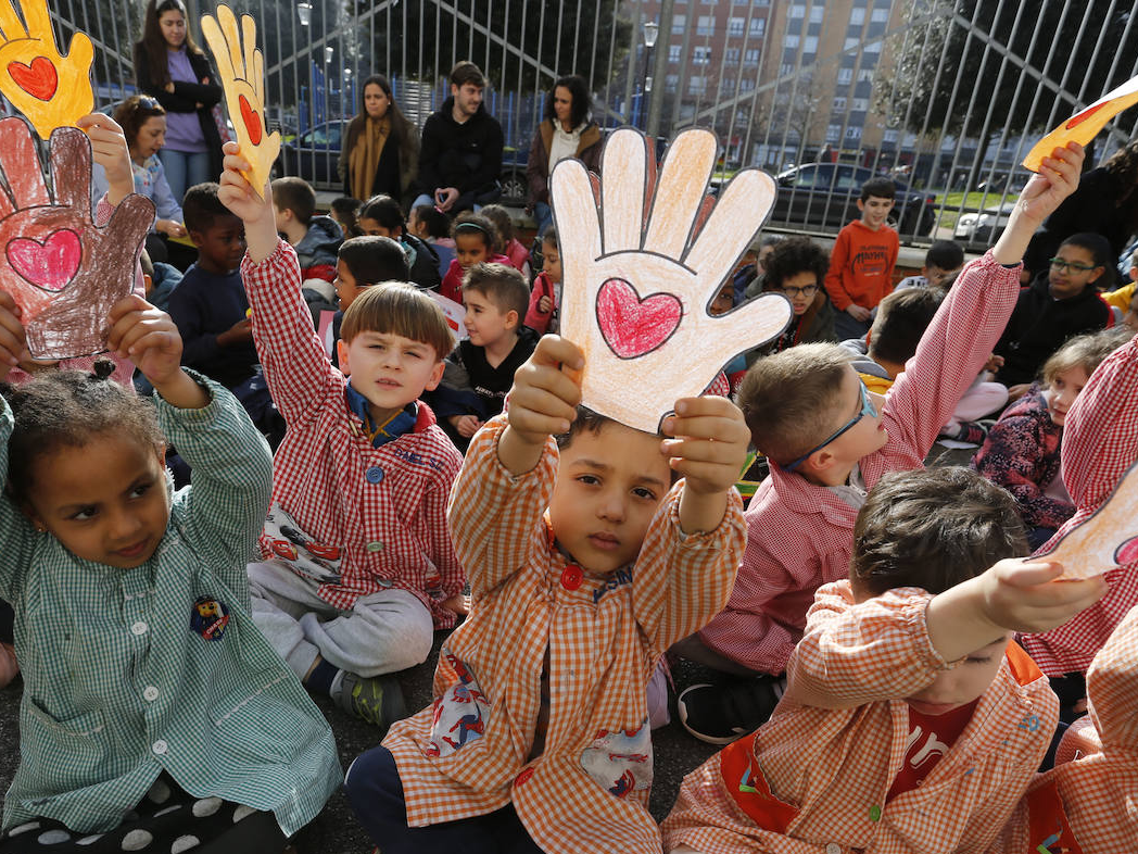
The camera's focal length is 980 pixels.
> what depth is the orange gingham smock near [574, 656] at
A) 39.0 cm
B) 84.6 cm
B
> How far do you reckon the orange gingham smock near [574, 656] is from the paper hand cutout near [656, 272]?
A) 57.9 cm
B) 10.8 cm
C) 18.9 cm
D) 33.1 cm
D
> Say the depth of the paper hand cutout near [656, 272].
A) 72.5 cm
B) 136.4 cm
A
> At what distance from the camera does the surface at [381, 479] appear?
A) 264.6 cm
B) 121.8 cm
B
> Measure how much further back the surface at [420, 484] is relative to the surface at [527, 468].
A) 85.6 cm
B) 46.7 cm
C) 25.5 cm
D) 13.9 cm
B
> Range to the sneaker near [728, 707]?
A) 173.7 cm
B) 117.1 cm
B
